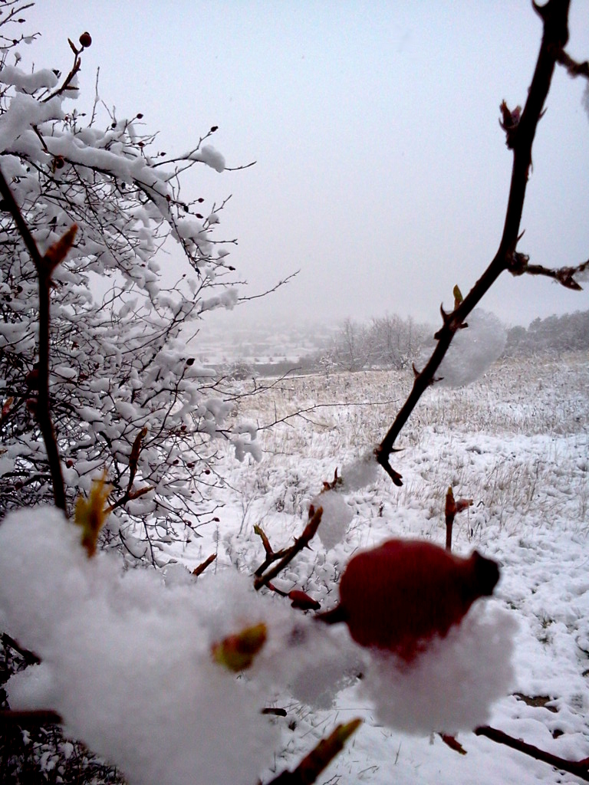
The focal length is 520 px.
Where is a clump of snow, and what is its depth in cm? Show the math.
Pixel: (446, 676)
Opposite edges: (377, 715), (517, 627)
Span in pixels = sqrt((517 - 377)**2 + (715 - 627)**2) = 165 px
Actual span ~ 2.0 cm
Depth = focal length * actual span / span in pixels = 520 * 2.0 / 165 = 6.3 cm
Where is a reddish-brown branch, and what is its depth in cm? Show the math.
Pixel: (287, 553)
Opposite edges: (254, 587), (322, 507)
Span in pixels = sqrt((322 - 254)**2 + (587 - 507)**2) = 105 px
Actual span ~ 1.8 cm
Depth = focal length * actual span / span in pixels = 520 * 1.8 / 105 = 8.9 cm
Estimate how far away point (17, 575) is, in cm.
5.8
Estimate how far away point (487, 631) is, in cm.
6.5
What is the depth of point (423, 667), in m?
0.064
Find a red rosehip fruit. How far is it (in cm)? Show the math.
Pixel: (410, 594)
Opposite edges: (324, 618), (498, 570)
Span in pixels = sqrt((498 - 324)**2 + (618 - 570)**2) = 180 px
Actual span ~ 2.2 cm
Depth = focal length * actual span / span in pixels = 520 * 2.2 / 180 = 6.4 cm
